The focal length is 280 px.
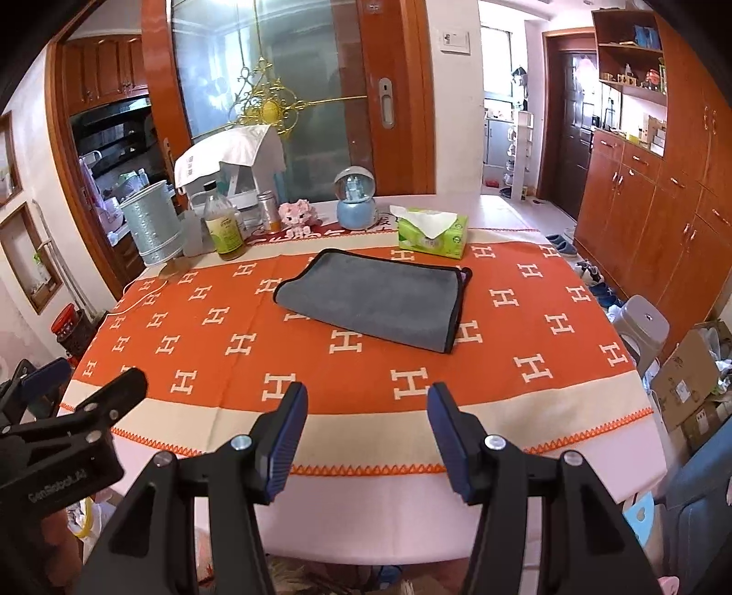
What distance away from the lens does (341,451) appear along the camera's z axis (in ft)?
0.937

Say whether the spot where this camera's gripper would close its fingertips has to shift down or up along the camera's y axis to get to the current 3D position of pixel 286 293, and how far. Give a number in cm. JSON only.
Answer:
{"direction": "up", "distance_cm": 7.3}

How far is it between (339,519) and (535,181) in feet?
11.772

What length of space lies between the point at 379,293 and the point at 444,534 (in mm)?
362

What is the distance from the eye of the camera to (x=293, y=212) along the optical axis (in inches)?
25.19

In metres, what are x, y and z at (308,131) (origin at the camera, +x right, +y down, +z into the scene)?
(-0.182, -0.570, 0.720)

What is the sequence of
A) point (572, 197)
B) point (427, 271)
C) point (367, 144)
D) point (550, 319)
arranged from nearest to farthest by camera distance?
point (550, 319)
point (427, 271)
point (367, 144)
point (572, 197)

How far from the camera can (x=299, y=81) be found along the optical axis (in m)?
0.600

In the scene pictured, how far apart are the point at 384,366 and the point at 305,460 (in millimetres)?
157

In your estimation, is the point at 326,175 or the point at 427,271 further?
the point at 326,175

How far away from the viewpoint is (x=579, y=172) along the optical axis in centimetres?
198.4

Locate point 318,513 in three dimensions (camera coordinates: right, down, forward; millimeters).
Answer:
(-50, 206, 234)

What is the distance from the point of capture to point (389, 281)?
484mm

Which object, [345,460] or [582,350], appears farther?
[582,350]

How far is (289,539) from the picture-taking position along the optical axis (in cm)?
21.1

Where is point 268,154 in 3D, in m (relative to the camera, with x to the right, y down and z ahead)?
(-0.285, -0.466, 0.682)

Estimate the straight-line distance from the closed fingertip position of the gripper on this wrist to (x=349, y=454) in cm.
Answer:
19.4

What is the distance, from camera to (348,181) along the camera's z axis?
23.53 inches

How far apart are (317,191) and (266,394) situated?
0.759m

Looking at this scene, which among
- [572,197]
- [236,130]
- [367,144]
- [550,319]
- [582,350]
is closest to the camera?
[582,350]

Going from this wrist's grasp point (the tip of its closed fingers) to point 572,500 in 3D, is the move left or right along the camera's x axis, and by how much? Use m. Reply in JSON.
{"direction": "right", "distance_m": 0.055}

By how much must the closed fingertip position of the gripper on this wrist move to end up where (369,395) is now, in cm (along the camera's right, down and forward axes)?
(0.3, 6.3, 20.7)

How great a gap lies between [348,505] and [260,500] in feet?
0.738

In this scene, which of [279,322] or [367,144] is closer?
[279,322]

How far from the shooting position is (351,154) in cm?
78.6

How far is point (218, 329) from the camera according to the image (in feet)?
1.471

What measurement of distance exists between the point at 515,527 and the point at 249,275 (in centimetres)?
60.8
